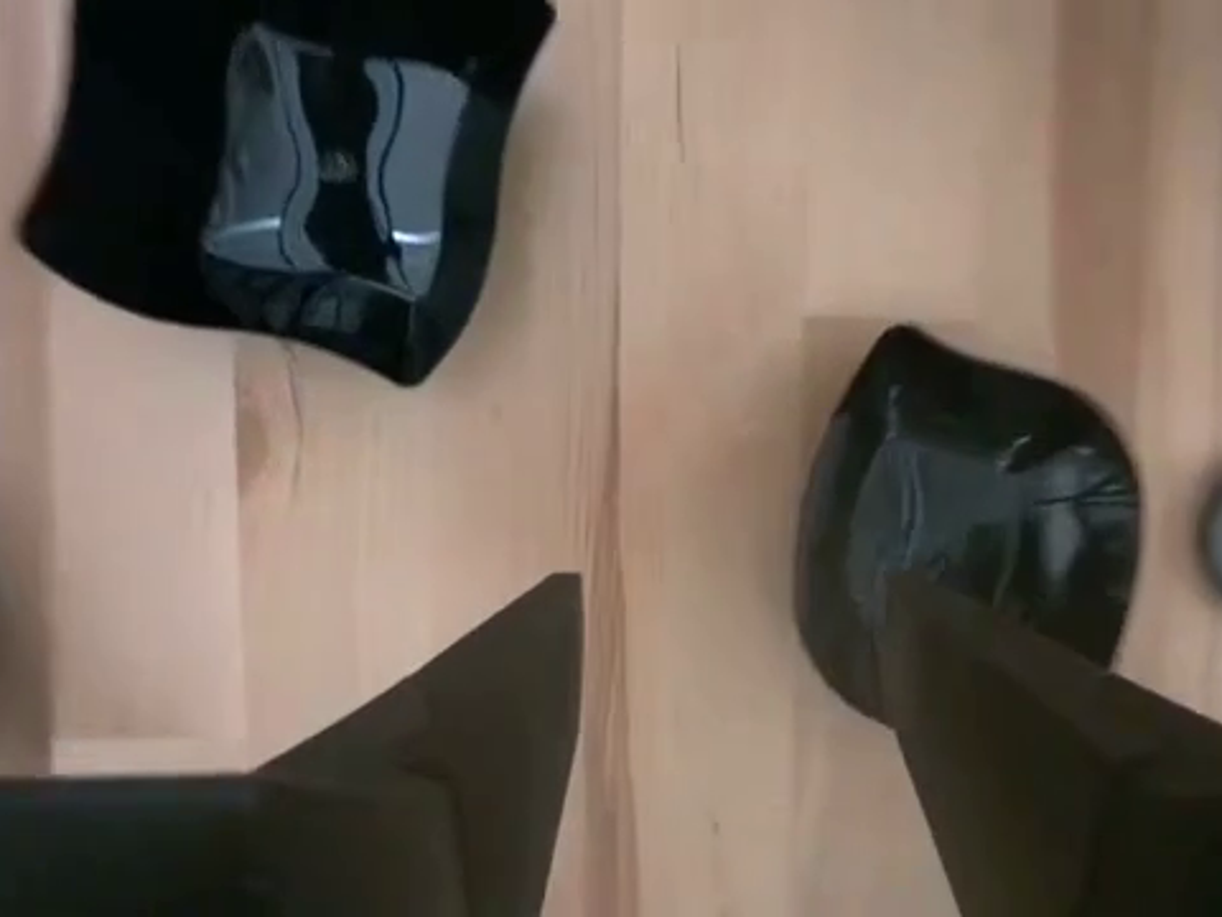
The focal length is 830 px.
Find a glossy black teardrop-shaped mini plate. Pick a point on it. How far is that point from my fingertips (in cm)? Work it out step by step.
Where the fingertips would meet: at (739, 604), depth ≈ 10.9 cm
Glossy black teardrop-shaped mini plate: at (976, 495), depth ≈ 18.2 cm
Forward = object depth - fingertip depth = 18.2 - 10.9 = 7.3 cm
Right of the fingertips ≈ 5.9 cm
Down from the fingertips ≈ -1.2 cm
Distance = √(forward² + right² + down²) = √(7.3² + 5.9² + (-1.2)²) = 9.5 cm
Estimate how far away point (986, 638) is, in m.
0.08
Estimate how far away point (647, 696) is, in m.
0.21
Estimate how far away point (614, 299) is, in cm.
20.1
